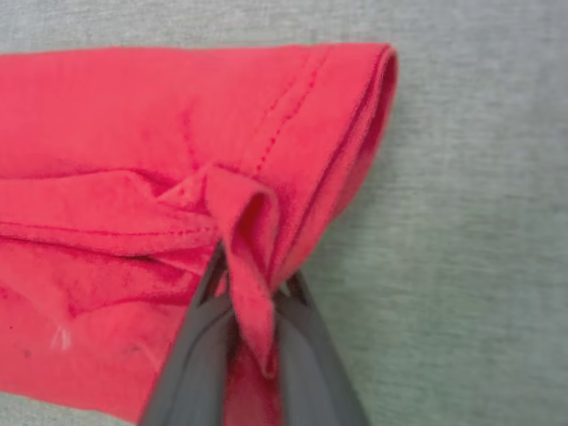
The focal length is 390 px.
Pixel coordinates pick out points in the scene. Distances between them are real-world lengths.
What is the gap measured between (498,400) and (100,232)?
0.133 metres

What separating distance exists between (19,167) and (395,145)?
0.140m

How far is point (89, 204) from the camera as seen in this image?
0.128 metres

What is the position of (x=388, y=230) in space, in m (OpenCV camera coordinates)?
(0.032, 0.005, 0.123)

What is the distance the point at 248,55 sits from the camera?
0.119m

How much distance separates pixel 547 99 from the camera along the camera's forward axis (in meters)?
0.118

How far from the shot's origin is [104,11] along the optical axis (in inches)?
6.00

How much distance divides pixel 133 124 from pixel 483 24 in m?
0.114

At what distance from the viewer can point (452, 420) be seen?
0.117m

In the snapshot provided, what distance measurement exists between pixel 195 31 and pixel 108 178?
0.207 feet

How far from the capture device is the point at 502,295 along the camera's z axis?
0.116m

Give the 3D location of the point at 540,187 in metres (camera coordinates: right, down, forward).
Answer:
(0.072, -0.007, 0.117)

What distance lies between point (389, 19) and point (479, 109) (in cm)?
4.0

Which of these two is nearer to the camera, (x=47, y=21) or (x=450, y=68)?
(x=450, y=68)

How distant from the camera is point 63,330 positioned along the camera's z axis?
136 millimetres

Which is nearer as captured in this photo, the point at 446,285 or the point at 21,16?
the point at 446,285

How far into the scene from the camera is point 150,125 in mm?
126

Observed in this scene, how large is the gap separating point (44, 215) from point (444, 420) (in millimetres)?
148

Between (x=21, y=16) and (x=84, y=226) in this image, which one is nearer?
(x=84, y=226)

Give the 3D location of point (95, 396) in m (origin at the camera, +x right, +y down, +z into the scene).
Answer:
(-0.070, 0.069, 0.137)

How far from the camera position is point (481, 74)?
12.2 centimetres
